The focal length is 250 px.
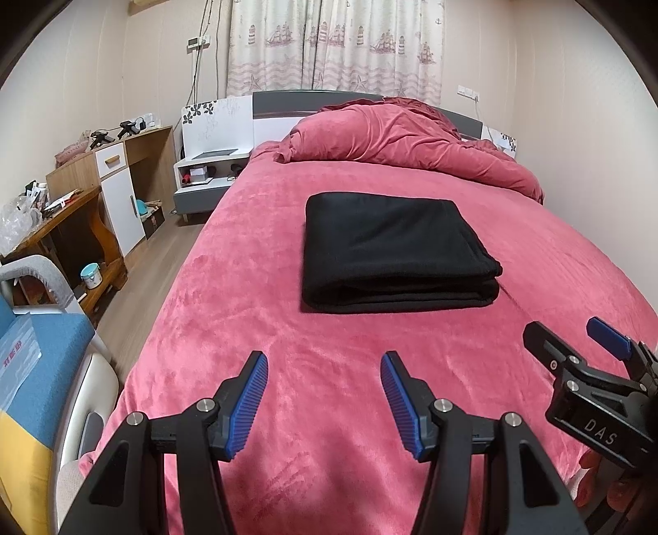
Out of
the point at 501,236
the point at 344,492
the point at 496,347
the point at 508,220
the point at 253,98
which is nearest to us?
the point at 344,492

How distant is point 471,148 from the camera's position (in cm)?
107.1

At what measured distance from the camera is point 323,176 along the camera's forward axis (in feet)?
2.666

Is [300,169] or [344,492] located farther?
[300,169]

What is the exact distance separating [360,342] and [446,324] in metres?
0.123

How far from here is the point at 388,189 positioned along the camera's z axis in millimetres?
737

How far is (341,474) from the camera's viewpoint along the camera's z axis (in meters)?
0.176

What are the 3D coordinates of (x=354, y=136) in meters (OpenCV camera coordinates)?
(0.136, -0.671, 0.991)

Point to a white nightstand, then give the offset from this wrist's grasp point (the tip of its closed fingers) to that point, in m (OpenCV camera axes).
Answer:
(205,173), offset (-0.811, -0.804, 1.349)

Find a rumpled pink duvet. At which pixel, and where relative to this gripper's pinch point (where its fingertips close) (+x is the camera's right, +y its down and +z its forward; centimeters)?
[411, 136], offset (42.9, -76.9, 90.7)

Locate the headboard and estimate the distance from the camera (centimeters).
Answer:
(287,103), 140.5 centimeters

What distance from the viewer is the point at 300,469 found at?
0.589 ft

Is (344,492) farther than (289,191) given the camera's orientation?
No

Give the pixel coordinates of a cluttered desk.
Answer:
(61, 214)

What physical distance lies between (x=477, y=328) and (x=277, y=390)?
270mm

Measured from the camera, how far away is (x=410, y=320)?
12.28 inches

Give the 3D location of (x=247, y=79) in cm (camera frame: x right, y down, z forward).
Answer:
(-53.9, -145.0, 128.3)

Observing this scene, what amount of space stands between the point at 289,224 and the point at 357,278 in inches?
10.89

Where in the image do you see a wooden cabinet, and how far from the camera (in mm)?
(119, 185), 964 mm

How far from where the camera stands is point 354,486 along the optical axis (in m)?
0.167

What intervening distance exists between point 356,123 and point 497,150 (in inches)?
50.54

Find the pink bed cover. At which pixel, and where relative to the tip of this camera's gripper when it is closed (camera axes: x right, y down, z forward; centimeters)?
[329, 350], offset (0.6, 3.7, 14.5)

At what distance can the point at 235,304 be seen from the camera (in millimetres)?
330
